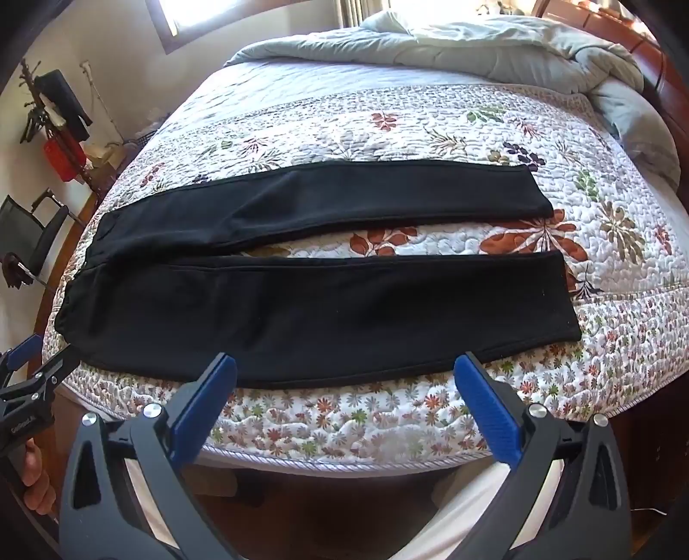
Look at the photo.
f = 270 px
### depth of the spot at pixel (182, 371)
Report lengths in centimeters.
24.9 cm

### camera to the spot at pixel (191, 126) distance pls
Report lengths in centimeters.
67.4 cm

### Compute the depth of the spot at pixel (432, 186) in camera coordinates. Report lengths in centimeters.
32.9 cm

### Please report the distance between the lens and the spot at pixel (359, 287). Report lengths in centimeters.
27.6 cm

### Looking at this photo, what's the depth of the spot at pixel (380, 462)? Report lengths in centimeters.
19.7 cm

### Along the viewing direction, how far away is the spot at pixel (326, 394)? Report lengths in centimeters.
23.4 cm

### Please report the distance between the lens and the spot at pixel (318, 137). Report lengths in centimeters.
44.9 cm

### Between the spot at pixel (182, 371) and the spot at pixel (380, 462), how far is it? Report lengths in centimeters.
23.2 cm

